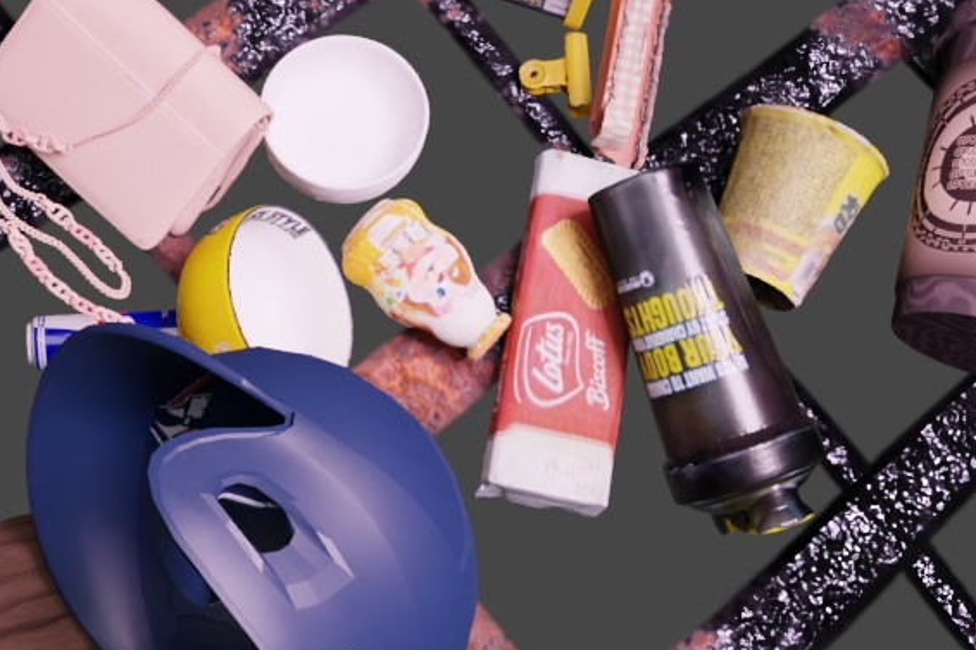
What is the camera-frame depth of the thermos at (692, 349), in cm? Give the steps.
Edges: (664, 167), (770, 533)
Actual size parallel to the image plane: about 22.8 cm
Apparent size = sqrt((770 - 664)^2 + (533 - 167)^2) = 381 px
Focal length: about 1580 px
Depth = focal length * actual size / apparent size = 1580 * 22.8 / 381 = 94.6 cm
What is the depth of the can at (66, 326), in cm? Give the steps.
Edges: (25, 351), (173, 310)
Actual size parallel to the image plane: about 9.1 cm
Apparent size = sqrt((173 - 25)^2 + (351 - 310)^2) = 154 px
Depth = focal length * actual size / apparent size = 1580 * 9.1 / 154 = 93.4 cm
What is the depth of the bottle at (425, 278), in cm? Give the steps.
Edges: (358, 220), (498, 341)
Actual size parallel to the image plane: about 11.3 cm
Apparent size = sqrt((498 - 358)^2 + (341 - 220)^2) = 185 px
Depth = focal length * actual size / apparent size = 1580 * 11.3 / 185 = 96.5 cm
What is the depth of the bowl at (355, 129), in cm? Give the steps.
Edges: (261, 96), (428, 96)
Actual size parallel to the image plane: about 10.5 cm
Apparent size = 428 - 261 = 167 px
Depth = focal length * actual size / apparent size = 1580 * 10.5 / 167 = 99.3 cm
